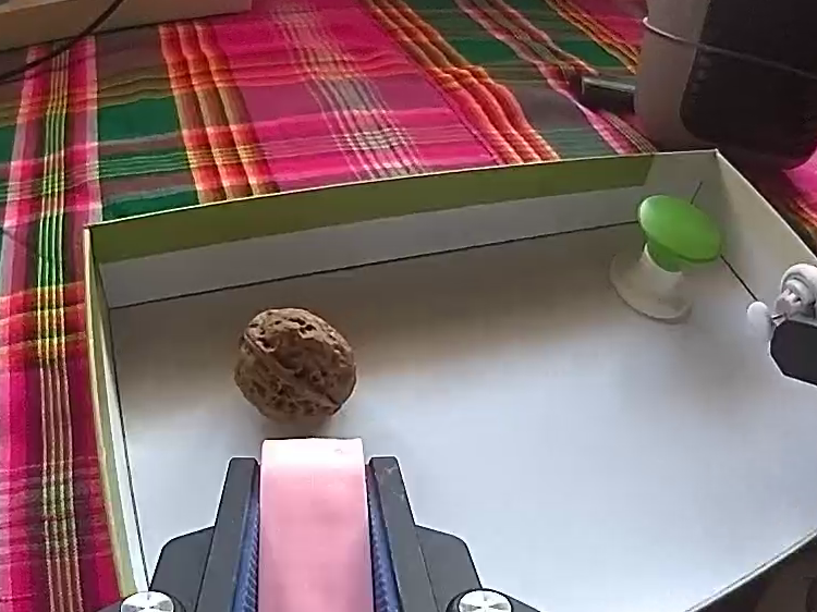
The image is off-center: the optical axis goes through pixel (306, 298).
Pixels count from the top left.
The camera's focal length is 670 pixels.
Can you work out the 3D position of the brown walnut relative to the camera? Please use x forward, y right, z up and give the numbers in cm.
(16.8, -0.4, -1.3)
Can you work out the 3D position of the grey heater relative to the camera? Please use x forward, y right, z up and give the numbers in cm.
(23.1, 19.4, 13.0)
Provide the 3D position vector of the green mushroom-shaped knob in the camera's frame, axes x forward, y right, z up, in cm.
(20.2, 12.3, 2.4)
